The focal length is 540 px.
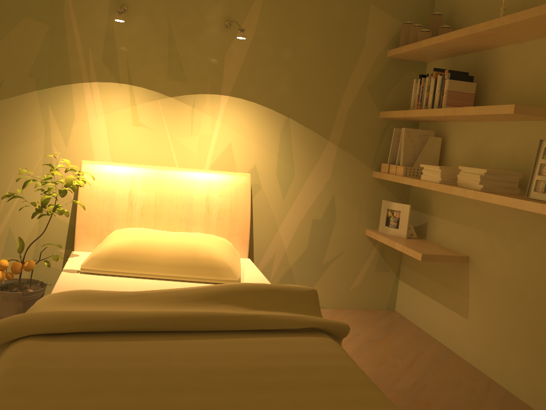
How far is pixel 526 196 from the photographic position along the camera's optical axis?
241 centimetres

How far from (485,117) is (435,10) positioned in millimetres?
1236

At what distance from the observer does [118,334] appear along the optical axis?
5.95 ft

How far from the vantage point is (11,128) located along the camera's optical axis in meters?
3.06

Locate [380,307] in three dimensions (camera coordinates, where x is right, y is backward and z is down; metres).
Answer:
(0.76, -3.82, 0.73)

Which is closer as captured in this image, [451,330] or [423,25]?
[451,330]

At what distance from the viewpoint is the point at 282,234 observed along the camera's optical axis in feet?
11.7

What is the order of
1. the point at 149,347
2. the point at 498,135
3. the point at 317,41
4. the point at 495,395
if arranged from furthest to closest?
the point at 317,41 → the point at 498,135 → the point at 495,395 → the point at 149,347

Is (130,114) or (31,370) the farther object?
(130,114)

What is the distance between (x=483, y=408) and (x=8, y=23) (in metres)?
3.17

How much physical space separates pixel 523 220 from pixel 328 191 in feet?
4.20

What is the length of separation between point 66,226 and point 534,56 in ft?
8.97

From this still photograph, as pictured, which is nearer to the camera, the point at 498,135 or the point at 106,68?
the point at 498,135

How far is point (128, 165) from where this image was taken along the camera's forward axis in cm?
320

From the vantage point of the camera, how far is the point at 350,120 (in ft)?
11.7

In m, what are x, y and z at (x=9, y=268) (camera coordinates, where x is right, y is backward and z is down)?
(-1.57, -3.17, 0.38)

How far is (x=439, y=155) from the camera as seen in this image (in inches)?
132

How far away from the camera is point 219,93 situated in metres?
3.33

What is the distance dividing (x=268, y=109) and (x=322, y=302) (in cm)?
136

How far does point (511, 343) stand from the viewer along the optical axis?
2.70 m

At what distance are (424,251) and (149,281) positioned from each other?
1538mm

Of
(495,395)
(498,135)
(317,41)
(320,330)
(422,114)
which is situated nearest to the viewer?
(320,330)

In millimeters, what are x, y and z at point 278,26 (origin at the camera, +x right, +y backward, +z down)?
(36, -3359, -1119)
